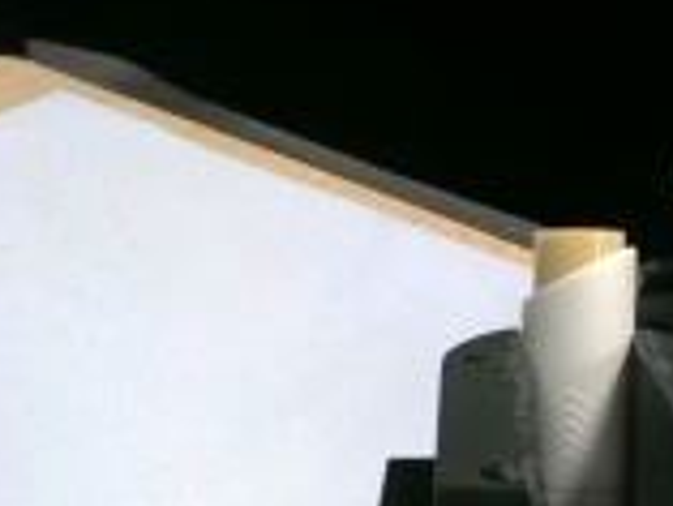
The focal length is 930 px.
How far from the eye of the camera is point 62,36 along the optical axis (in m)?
1.345

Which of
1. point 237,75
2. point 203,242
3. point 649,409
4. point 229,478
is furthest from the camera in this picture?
point 237,75

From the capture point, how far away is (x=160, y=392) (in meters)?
0.371

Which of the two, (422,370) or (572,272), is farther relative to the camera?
(422,370)

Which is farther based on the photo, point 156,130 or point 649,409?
point 156,130

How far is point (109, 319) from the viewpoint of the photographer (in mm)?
405

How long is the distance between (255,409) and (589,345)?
0.285 meters

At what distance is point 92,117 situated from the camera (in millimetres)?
551

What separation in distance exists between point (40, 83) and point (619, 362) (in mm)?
553

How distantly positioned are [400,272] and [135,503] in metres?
0.184

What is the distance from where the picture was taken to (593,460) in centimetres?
9.4

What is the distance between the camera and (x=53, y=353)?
0.385 meters

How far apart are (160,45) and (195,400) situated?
87.3 centimetres

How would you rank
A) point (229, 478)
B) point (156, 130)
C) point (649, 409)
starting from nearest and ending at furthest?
point (649, 409) → point (229, 478) → point (156, 130)

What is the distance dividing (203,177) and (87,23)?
2.760 feet

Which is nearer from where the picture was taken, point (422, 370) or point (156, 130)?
point (422, 370)

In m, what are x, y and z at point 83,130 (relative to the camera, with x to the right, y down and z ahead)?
(-0.132, -0.064, 0.537)

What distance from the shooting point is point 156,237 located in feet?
1.507

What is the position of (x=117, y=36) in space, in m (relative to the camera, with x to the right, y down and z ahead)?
(-0.259, -0.262, 1.235)

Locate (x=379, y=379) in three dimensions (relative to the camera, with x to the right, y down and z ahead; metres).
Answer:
(0.019, 0.053, 0.389)

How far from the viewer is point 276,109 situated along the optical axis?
1.071 meters

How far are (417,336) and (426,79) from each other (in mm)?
538

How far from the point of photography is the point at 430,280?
0.454 metres
